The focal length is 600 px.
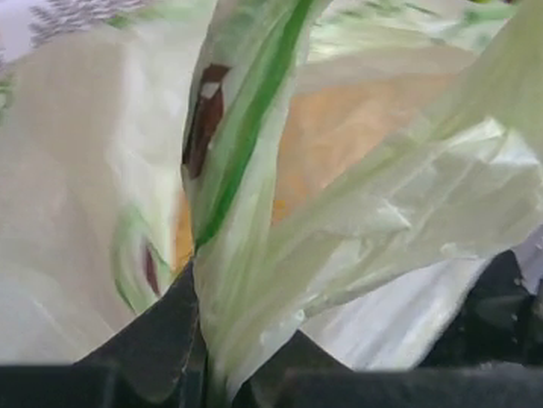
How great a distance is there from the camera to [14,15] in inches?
13.83

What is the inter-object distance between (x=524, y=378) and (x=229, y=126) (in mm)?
60

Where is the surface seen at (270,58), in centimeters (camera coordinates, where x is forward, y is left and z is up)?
(8.7, 0.0, 2.1)

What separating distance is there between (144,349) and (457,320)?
53.4 cm

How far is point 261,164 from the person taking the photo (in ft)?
0.287

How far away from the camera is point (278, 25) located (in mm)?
86

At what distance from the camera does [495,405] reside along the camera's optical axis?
3.3 cm

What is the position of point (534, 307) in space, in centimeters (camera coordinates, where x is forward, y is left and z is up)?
(51.6, -21.9, -8.6)

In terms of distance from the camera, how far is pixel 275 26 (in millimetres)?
86

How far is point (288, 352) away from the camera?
0.084 m

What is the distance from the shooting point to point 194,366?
0.253 ft

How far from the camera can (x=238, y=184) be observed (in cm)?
8.7

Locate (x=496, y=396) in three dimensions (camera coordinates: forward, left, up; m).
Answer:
(0.034, -0.012, -0.011)

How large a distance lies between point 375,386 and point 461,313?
1.890 ft

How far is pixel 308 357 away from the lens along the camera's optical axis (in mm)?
83
